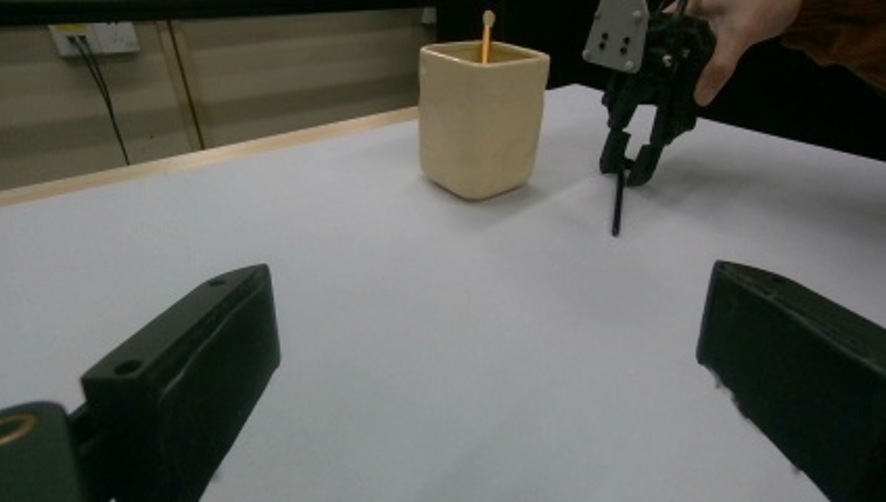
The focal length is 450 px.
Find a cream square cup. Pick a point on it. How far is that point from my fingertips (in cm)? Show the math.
Where the fingertips would meet: pixel (485, 277), depth ≈ 11.2 cm
Cream square cup: pixel (481, 99), depth ≈ 32.3 cm
Forward = object depth - fingertip depth = 32.3 - 11.2 = 21.1 cm
Right of the fingertips ≈ 1.8 cm
Down from the fingertips ≈ -11.5 cm
Distance = √(forward² + right² + down²) = √(21.1² + 1.8² + (-11.5)²) = 24.1 cm
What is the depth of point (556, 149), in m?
0.485
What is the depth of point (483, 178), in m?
0.361
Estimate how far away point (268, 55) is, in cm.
143.6
